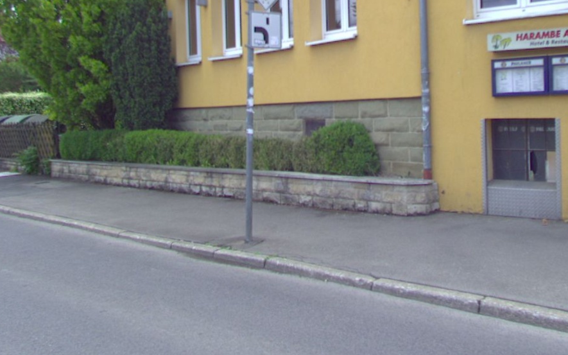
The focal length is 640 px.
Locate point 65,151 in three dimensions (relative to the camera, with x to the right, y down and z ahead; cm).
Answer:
(-500, -59, 1494)

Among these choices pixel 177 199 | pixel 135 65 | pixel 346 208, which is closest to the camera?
pixel 346 208

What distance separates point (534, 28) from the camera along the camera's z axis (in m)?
7.32

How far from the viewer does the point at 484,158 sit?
799 cm

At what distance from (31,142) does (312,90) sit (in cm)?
911

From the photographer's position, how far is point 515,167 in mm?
8001

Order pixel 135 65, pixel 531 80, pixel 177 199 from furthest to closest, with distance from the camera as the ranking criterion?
1. pixel 135 65
2. pixel 177 199
3. pixel 531 80

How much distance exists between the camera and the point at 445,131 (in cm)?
828

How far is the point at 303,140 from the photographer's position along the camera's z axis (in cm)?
999

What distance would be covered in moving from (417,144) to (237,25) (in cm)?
527

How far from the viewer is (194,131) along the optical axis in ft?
45.2

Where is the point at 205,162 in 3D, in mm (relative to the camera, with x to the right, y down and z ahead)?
(-1452, -285, 11943)

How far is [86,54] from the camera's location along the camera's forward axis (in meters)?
13.7

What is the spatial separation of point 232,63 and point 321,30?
2455mm

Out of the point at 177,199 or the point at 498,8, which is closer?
the point at 498,8

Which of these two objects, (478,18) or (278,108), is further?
(278,108)

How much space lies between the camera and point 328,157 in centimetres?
942

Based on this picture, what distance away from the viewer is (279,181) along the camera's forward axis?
9816mm

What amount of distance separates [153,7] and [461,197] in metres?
8.54

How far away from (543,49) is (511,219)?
6.63ft

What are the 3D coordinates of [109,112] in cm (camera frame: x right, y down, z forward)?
(-400, -148, 1482)

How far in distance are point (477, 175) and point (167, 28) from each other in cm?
793
